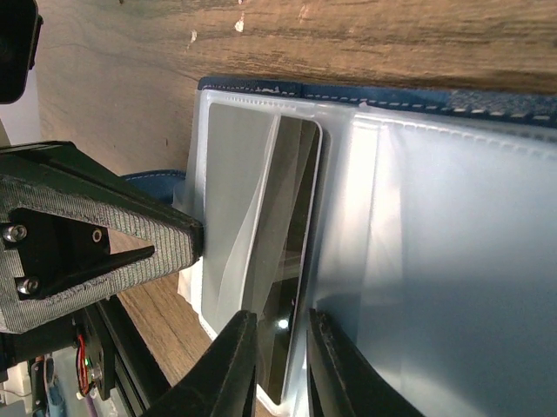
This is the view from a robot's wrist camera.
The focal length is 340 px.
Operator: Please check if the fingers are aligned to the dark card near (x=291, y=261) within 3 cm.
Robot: Yes
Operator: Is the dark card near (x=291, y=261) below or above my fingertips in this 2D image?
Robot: Above
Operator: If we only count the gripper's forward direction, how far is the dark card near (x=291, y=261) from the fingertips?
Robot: Approximately 0.3 in
